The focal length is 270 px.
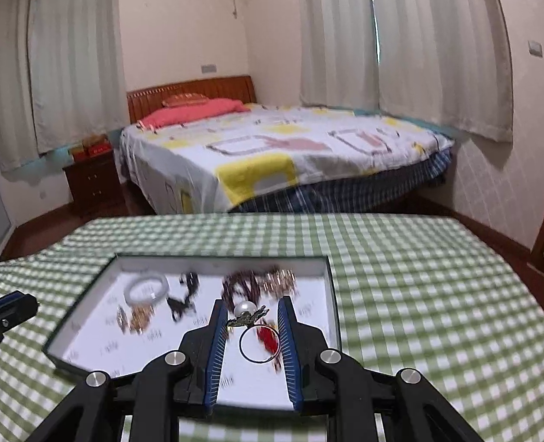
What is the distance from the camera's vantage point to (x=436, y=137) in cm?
124.4

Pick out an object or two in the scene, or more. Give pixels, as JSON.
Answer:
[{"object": "pearl ring", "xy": [255, 333]}]

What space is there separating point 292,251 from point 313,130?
79.3 centimetres

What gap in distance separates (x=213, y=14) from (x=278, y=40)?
84.5 cm

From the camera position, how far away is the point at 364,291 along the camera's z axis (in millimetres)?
326

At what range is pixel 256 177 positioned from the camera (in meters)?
0.644

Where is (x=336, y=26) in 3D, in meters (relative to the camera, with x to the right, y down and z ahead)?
(0.500, -1.440, 1.528)

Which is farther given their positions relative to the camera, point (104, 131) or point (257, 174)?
point (104, 131)

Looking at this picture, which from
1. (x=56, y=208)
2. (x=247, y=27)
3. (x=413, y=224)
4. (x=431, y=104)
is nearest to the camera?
(x=413, y=224)

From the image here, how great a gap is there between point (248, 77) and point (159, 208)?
2.175 meters

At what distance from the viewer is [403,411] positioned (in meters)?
0.050

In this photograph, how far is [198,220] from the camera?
22.62 inches

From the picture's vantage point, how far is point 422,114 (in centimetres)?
132.8

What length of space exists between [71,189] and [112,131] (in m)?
0.659

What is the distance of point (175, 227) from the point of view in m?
0.552

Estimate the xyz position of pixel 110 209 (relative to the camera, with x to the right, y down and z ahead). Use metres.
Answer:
(-1.343, -0.118, 1.932)

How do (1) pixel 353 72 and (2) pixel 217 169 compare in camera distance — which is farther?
(1) pixel 353 72

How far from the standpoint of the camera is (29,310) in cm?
13.0
